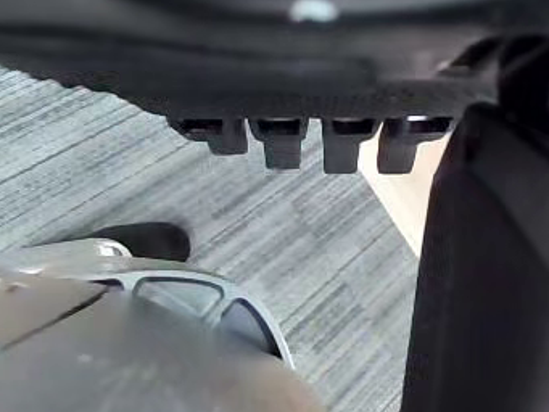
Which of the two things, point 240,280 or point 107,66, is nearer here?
point 107,66

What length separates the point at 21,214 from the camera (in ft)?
1.759

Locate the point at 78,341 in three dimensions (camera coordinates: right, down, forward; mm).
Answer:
(-29, 20, 76)

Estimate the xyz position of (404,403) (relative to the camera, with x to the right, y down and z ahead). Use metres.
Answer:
(0.020, 0.031, 0.075)

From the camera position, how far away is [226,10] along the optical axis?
0.049 meters

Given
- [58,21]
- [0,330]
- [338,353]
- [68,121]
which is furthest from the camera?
[338,353]

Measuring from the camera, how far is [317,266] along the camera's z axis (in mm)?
678

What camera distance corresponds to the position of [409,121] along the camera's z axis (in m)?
0.104

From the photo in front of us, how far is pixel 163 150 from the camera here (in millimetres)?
610

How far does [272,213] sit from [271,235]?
0.031 metres

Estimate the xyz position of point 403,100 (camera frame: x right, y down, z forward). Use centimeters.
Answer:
(2.1, -1.7, 7.6)

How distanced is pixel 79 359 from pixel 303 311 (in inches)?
23.92

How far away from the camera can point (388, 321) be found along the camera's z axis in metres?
0.714

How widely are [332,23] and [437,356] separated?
44 mm

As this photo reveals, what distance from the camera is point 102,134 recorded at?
1.911 feet

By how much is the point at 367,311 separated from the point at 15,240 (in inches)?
17.89

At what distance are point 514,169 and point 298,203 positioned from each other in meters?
0.626

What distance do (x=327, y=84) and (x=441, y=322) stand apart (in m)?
0.035

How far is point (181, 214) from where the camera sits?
0.610 metres

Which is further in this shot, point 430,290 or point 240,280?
point 240,280

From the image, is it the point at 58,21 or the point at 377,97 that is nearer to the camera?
the point at 58,21

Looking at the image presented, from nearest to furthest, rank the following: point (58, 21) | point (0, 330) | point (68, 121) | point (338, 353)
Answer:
point (58, 21)
point (0, 330)
point (68, 121)
point (338, 353)

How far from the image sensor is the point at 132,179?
592 millimetres
